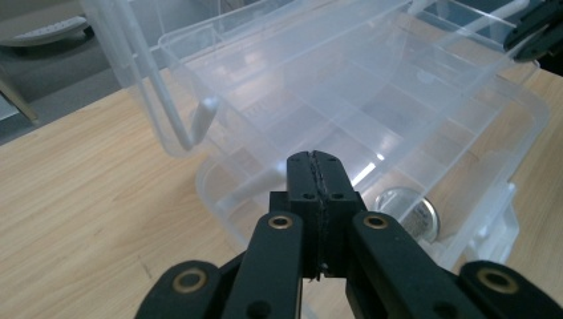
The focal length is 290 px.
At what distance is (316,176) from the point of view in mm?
98

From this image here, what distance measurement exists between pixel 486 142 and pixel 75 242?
0.517 metres

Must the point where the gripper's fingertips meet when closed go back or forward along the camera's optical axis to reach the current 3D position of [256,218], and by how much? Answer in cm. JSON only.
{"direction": "forward", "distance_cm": 20.5}

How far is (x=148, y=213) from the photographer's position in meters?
0.322

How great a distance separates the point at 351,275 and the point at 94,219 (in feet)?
1.083

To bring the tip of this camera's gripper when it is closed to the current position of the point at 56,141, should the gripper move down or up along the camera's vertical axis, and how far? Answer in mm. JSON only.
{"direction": "up", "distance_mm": 32}

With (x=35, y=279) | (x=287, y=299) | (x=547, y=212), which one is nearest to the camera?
(x=287, y=299)

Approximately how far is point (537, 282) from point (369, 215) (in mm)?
323

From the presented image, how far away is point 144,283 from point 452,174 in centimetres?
36.8

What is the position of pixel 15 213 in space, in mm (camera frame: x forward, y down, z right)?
(320, 60, -298)

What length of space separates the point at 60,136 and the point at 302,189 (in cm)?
43.3

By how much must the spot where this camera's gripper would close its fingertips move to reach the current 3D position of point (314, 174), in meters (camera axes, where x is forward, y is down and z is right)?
(-0.014, -0.002, 0.002)

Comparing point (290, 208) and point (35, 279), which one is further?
point (35, 279)

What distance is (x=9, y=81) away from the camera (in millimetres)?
1360

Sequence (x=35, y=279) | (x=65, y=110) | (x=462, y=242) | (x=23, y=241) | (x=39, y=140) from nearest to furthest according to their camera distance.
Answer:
(x=462, y=242) < (x=35, y=279) < (x=23, y=241) < (x=39, y=140) < (x=65, y=110)

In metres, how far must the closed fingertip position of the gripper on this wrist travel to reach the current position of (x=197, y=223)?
0.235

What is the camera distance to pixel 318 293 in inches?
10.77

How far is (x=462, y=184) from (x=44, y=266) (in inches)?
18.44

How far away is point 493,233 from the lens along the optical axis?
242 mm

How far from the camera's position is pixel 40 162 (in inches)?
14.25

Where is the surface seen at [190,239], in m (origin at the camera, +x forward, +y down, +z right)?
(0.304, 0.085, -0.097)

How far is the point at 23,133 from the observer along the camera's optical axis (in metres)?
1.167

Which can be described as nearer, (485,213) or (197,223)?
(485,213)

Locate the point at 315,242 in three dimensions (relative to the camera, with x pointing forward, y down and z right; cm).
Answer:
(8.2, 2.4, 1.0)

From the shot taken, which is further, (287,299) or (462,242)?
(462,242)

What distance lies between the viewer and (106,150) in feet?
1.230

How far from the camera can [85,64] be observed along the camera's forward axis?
4.748ft
